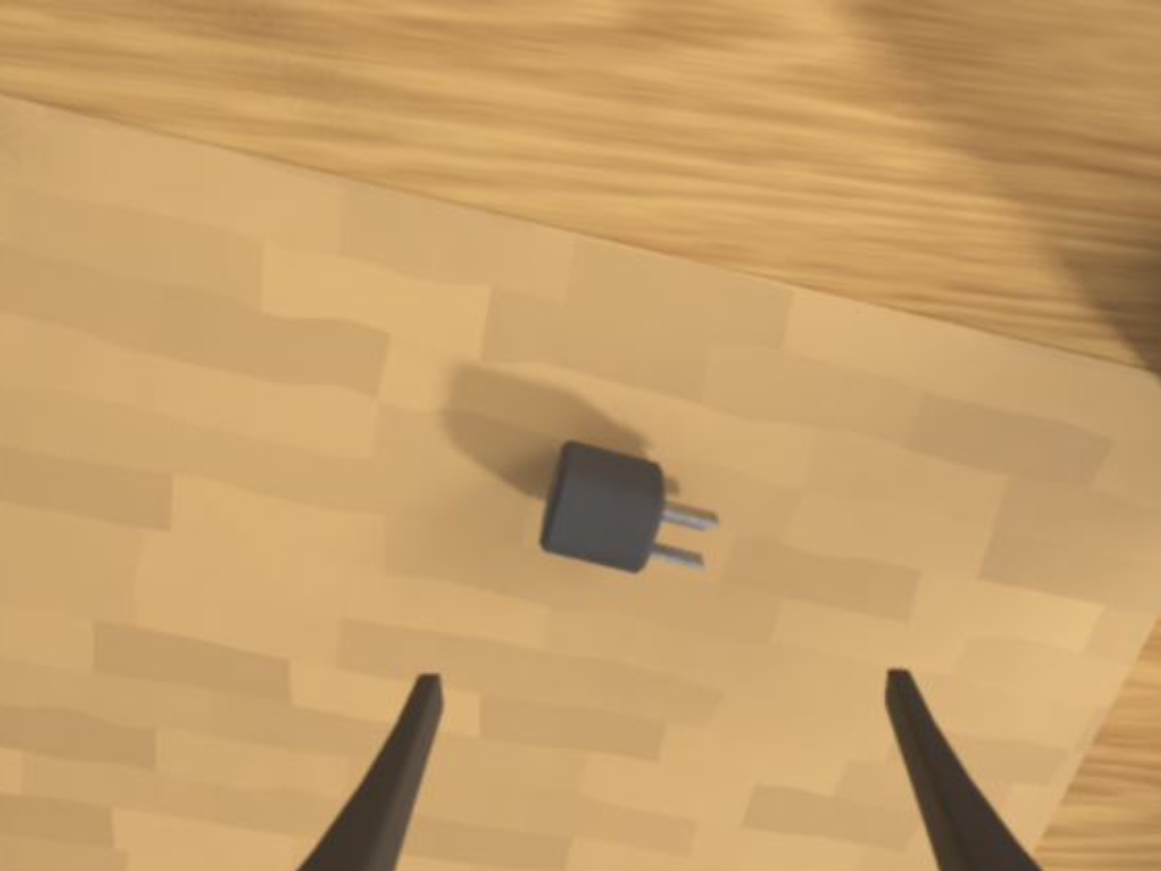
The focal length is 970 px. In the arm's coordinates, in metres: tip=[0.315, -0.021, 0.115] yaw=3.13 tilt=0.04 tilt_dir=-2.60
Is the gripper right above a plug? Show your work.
Plug: at (613, 510)
Going straight down, the gripper lands at: (649, 502)
Error right in the image ≈ -0.009 m
Error up in the image ≈ -0.001 m
Image right, in the arm's axes = (cos(yaw), sin(yaw)) = (cos(3.13), sin(3.13)) = (-1.000, 0.012)
Image up, in the arm's axes = (-sin(yaw), cos(yaw)) = (-0.012, -1.000)
Move = error right · image right + error up · image up = -0.009 · (-1.000, 0.012) + (-0.001) · (-0.012, -1.000) = (0.009, 0.001) m
Goal = tip + move = (0.315, -0.021) + (0.009, 0.001) = (0.324, -0.020) m
Distance to move = √(0.009² + 0.001²) = 0.009 m
Lined up (within 0.02 m)? 0.009 < 0.02, so yes
